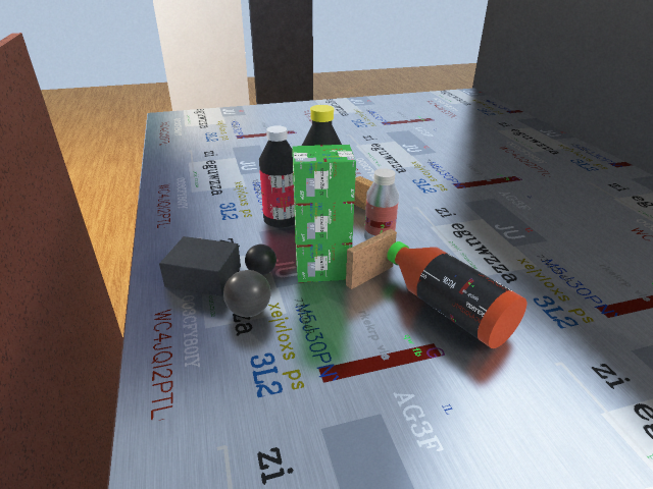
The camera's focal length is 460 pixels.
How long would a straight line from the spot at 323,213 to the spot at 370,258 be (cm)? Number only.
9.4
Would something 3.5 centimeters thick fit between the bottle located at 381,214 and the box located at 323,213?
Yes.
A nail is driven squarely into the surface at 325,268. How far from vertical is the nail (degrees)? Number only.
90
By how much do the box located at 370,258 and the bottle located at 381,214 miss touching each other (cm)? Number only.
4.9
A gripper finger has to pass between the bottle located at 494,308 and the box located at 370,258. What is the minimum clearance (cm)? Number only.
0.5
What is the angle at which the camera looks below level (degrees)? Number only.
34
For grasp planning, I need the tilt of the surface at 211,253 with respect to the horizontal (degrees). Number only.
0
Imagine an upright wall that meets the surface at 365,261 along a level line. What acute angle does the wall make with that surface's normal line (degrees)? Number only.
90
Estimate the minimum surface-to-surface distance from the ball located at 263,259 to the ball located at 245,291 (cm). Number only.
3.1
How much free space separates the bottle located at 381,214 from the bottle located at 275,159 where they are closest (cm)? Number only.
11.3
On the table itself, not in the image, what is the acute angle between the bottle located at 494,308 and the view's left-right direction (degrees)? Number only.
52
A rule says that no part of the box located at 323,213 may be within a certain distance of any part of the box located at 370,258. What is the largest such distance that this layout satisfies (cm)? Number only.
0.5
